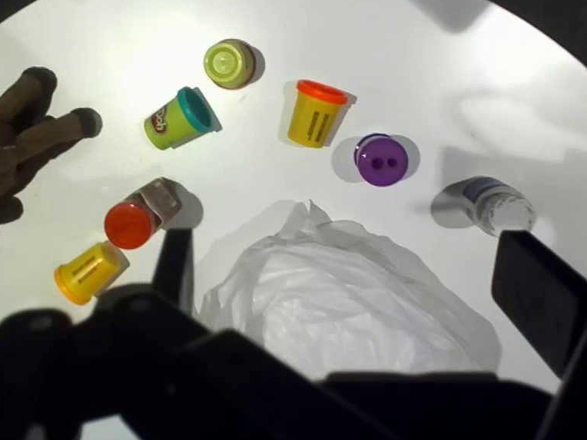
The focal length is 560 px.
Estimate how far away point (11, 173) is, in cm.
56.5
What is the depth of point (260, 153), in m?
0.585
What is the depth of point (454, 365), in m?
0.589
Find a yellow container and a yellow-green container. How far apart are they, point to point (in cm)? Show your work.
Yellow container: pixel (320, 100), depth ≈ 52.8 cm
Yellow-green container: pixel (180, 120), depth ≈ 54.8 cm
Gap across the image ≈ 13.4 cm
Depth gap = 54.8 - 52.8 = 2.0 cm
Straight-line distance = √(gap across the image² + depth gap²) = √(13.4² + 2.0²) = 13.5 cm
